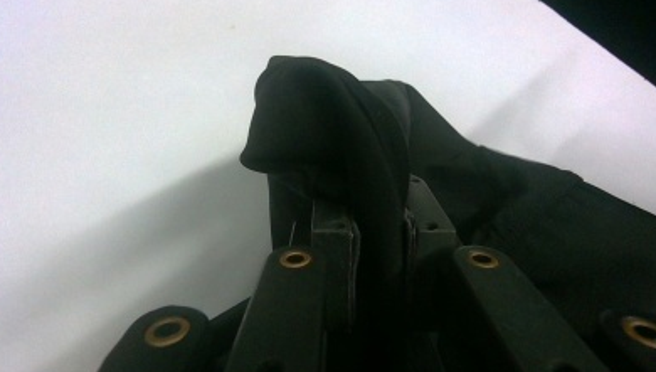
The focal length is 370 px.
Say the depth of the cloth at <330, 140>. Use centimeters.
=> Maybe 9.6 centimetres.
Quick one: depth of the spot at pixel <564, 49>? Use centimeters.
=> It's 33.1 centimetres away.
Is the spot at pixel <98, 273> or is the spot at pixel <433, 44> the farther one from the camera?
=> The farther one is the spot at pixel <433, 44>.
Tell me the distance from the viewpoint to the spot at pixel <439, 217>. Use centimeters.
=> 8.7 centimetres.
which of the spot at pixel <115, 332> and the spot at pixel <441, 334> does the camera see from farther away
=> the spot at pixel <115, 332>
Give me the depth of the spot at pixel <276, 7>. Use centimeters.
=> 25.7 centimetres, roughly.
